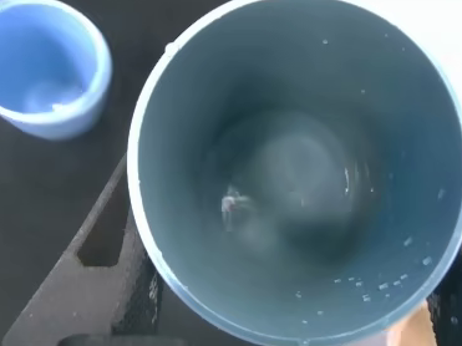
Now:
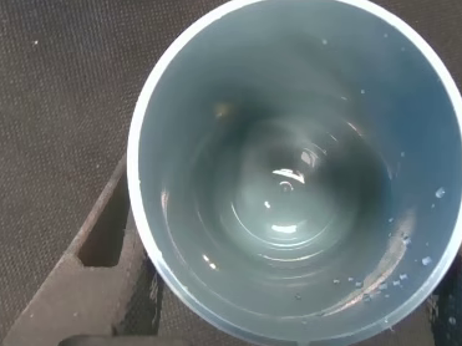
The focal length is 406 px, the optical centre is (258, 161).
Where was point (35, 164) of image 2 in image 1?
[11, 236]
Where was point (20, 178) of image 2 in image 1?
[1, 242]
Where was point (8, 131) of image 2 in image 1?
[2, 215]
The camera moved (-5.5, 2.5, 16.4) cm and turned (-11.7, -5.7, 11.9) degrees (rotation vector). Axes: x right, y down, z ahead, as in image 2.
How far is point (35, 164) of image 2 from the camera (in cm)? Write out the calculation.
Same point in image 1: (11, 236)
Lens distortion: small
Without the rotation = (11, 236) rotated by (11.7, 5.7, -11.9) degrees = (79, 193)
Disparity in x = 79 - 35 = 44 px
Pixels from centre = 79 - 258 = -179 px
Depth = (focal length · move right - pixels from centre · move ahead) / disparity = (406 · (-5.5) - (-179) · 16.4) / 44 = (-2233 - (-2935.6)) / 44 = 702.6 / 44 = 16.0 cm
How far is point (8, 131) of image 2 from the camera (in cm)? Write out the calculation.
Same point in image 1: (2, 215)
Lens distortion: small
Without the rotation = (2, 215) rotated by (11.7, 5.7, -11.9) degrees = (66, 176)
Disparity in x = 66 - 8 = 58 px
Pixels from centre = 66 - 258 = -192 px
Depth = (focal length · move right - pixels from centre · move ahead) / disparity = (406 · (-5.5) - (-192) · 16.4) / 58 = (-2233 - (-3148.8)) / 58 = 915.8 / 58 = 15.8 cm
